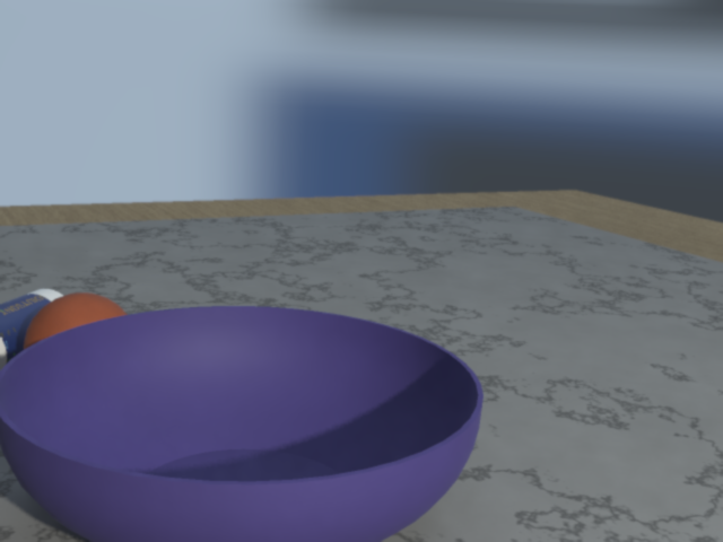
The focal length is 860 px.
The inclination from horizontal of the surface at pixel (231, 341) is 73°.
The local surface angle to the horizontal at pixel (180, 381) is 49°.
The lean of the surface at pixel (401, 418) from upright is 44°.
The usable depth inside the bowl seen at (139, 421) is 6.7 cm.
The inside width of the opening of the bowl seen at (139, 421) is 21.6 cm.
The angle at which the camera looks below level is 14°.
